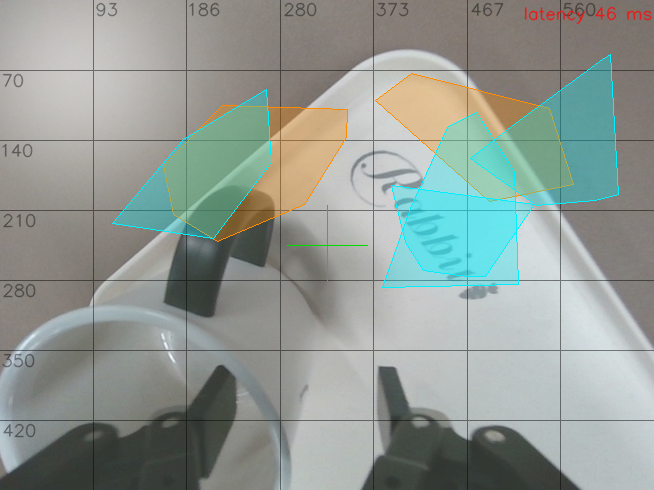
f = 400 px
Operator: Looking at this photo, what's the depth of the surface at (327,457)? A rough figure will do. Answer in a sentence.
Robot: The surface at (327,457) appears at a camera distance of 211 mm.
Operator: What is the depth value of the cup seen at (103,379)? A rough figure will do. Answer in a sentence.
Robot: The picture puts the cup seen at (103,379) at a depth of 152 mm.
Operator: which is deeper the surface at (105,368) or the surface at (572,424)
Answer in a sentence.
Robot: Comparing how far the surface at (105,368) and the surface at (572,424) are from the camera, the farther is the surface at (572,424).
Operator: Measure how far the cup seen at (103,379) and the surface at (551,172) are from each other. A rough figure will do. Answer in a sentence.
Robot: The estimated distance from the surface at (551,172) to the cup seen at (103,379) is 202 mm.
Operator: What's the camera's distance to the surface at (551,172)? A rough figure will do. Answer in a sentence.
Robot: Looking through the camera, the surface at (551,172) is about 169 mm away.
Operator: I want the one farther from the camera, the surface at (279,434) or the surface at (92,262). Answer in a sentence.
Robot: Measured from the camera, the farther of the surface at (279,434) and the surface at (92,262) is the surface at (92,262).
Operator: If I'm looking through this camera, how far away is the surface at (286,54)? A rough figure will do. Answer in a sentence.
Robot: The camera is separated from the surface at (286,54) by 171 mm.
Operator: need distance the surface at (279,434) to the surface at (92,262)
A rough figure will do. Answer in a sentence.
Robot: The distance separating the surface at (279,434) and the surface at (92,262) is roughly 155 mm.
